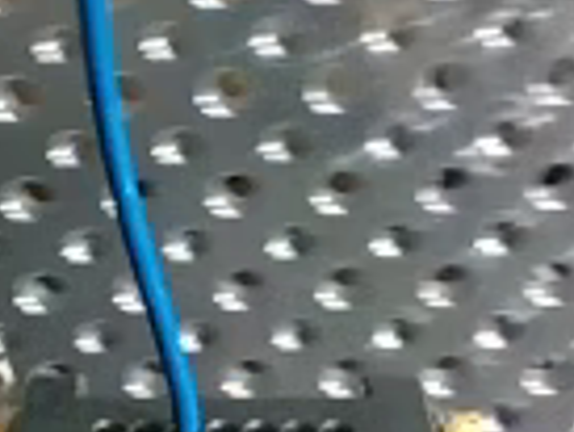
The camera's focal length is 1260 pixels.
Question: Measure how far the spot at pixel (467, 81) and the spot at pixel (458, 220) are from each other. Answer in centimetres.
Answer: About 2.7 centimetres.

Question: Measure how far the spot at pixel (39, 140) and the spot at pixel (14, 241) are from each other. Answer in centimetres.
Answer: About 2.2 centimetres.

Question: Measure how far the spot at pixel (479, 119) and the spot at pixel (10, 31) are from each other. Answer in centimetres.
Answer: About 8.7 centimetres.

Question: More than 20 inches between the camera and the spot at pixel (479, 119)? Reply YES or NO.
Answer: NO.

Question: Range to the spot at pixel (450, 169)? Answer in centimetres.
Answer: About 24.0 centimetres.

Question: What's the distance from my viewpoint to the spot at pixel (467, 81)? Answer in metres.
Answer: About 0.233 metres.

